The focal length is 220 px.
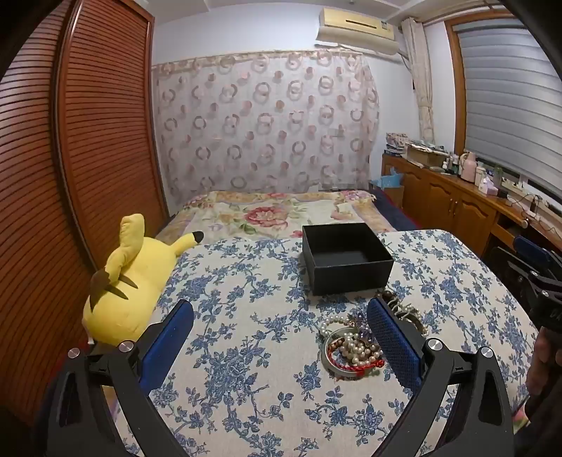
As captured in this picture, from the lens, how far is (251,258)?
41.6 cm

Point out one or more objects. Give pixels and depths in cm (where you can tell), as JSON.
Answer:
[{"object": "bed", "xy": [281, 211], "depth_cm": 131.2}, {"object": "slatted wooden wardrobe", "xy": [88, 141]}, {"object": "yellow plush toy", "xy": [130, 281], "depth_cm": 48.5}, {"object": "blue-flowered tablecloth", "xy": [246, 369], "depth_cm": 22.0}]

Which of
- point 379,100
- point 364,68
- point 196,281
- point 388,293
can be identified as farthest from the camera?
point 379,100

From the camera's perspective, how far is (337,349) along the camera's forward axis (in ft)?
0.783

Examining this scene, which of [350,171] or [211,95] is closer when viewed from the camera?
[211,95]

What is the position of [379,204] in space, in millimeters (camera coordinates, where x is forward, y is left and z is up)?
(1342, -664, 232)

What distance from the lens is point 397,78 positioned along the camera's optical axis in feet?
5.412

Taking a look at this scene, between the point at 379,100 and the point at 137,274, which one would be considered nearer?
the point at 137,274

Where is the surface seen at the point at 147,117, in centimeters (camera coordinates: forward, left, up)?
(93.2, 77.5, 70.4)

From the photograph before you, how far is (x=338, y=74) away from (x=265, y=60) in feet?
2.403

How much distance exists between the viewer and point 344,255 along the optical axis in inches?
16.20

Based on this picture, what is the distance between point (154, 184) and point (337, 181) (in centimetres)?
178.6

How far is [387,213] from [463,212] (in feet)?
2.046

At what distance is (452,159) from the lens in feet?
4.559

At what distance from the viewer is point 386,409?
0.518 feet

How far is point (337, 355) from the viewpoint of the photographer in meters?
0.231

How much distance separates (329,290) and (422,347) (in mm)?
258

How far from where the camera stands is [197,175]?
2067 mm
